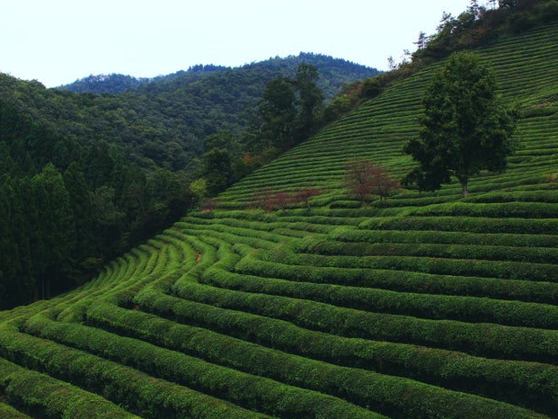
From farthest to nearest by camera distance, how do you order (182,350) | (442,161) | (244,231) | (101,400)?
(244,231) → (442,161) → (182,350) → (101,400)

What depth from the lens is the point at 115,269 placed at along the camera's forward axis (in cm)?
5272

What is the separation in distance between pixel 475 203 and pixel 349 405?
17.1m

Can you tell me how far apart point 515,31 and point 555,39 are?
27.8 ft

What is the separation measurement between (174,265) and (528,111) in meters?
38.9

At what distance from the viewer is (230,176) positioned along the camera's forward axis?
2873 inches

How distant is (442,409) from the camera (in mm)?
14521

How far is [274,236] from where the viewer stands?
38.9 metres

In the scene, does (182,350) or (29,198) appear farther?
(29,198)

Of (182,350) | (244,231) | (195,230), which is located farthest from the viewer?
(195,230)

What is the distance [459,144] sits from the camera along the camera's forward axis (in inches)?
1250

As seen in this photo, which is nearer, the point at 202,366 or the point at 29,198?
the point at 202,366

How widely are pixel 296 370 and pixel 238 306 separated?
722 centimetres

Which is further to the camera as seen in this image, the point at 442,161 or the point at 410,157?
the point at 410,157

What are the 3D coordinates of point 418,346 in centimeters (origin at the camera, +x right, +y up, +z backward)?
(501, -493, -1760)

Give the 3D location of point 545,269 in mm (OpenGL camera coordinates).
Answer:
(10803, -2420, -19924)

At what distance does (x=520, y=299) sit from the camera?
18923 mm

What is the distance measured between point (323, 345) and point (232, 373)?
3.69 m

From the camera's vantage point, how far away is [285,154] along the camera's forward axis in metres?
76.7

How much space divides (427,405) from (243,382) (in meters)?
6.51

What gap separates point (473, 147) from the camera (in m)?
32.3

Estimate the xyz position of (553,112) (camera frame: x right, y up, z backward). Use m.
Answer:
(26.73, 9.43, -48.02)

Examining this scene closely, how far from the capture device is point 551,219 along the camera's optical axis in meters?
23.6
